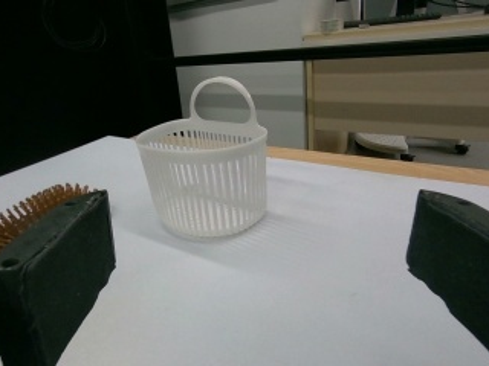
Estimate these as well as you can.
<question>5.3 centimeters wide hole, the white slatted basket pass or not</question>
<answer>No.</answer>
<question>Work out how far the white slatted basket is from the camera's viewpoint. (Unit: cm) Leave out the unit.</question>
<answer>30</answer>
